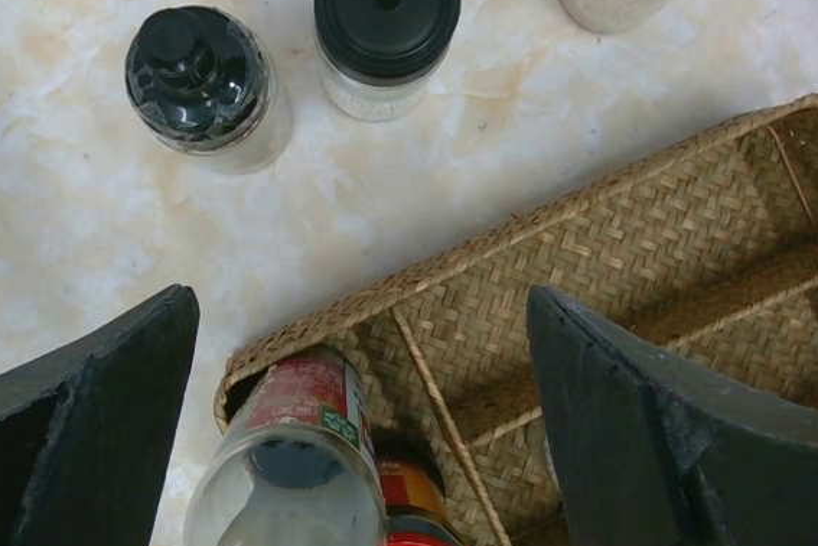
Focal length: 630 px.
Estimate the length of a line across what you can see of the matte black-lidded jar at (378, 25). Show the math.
Physical size ≈ 5.8 cm
Endpoints: (316, 25), (456, 25)
Size in pixels = 456 − 316 = 140 px
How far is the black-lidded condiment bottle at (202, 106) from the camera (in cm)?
26.6
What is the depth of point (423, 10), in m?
0.257
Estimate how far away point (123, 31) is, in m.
0.366
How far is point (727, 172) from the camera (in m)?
0.371
